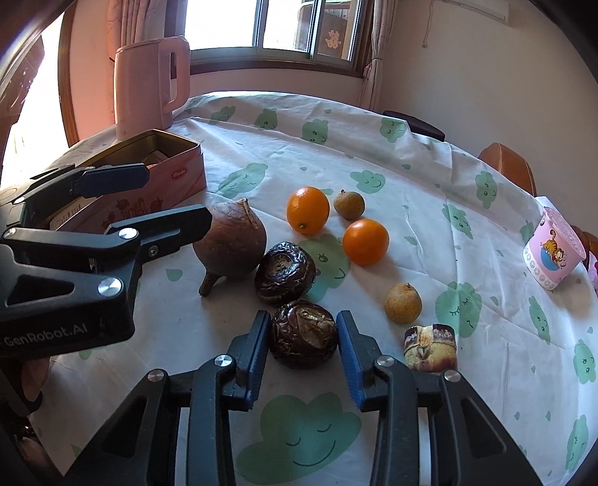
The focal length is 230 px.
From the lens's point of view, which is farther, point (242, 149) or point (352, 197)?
point (242, 149)

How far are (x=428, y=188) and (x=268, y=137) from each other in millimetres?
251

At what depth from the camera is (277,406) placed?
99 millimetres

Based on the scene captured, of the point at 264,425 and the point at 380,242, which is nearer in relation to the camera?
the point at 264,425

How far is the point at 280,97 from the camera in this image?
34.2 cm

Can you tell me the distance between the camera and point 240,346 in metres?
0.087

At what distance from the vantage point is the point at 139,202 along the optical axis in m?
0.159

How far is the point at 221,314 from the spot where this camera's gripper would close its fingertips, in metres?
0.049

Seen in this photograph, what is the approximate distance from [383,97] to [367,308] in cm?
256.1

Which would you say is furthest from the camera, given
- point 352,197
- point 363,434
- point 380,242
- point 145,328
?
point 352,197

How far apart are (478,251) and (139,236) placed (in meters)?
0.288

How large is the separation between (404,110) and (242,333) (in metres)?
2.545

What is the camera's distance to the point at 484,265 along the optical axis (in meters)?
0.186

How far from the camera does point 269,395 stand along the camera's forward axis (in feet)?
0.335

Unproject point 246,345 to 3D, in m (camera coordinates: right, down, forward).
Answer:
(-0.022, 0.036, 0.086)

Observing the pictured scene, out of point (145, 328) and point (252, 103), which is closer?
point (145, 328)

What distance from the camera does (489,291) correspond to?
163mm

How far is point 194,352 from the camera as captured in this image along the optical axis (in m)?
0.111

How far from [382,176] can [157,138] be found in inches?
12.46

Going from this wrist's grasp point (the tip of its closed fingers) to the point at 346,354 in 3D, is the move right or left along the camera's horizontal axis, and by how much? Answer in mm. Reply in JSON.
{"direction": "right", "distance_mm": 18}

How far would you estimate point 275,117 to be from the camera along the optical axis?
334 mm

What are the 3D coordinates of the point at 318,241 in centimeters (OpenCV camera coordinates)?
(1.4, -1.3, 18.0)

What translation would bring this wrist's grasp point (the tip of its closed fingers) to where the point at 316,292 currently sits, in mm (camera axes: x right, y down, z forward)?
(9, -14, 19)

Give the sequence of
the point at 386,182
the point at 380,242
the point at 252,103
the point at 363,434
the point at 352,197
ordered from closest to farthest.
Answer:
1. the point at 363,434
2. the point at 380,242
3. the point at 352,197
4. the point at 386,182
5. the point at 252,103

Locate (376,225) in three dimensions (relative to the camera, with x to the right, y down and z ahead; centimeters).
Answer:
(5.4, -2.3, 15.8)

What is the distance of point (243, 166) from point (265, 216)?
0.319 feet

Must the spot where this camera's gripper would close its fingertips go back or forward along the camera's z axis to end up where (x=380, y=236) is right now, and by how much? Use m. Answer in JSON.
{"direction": "forward", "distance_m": 0.026}
